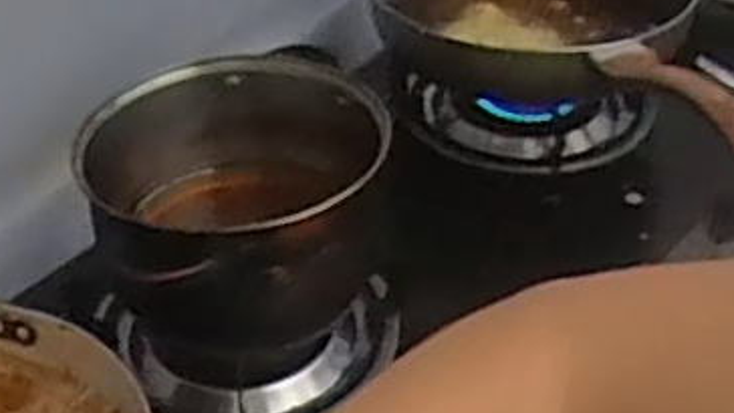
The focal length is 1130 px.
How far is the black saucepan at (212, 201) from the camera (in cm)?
81.2
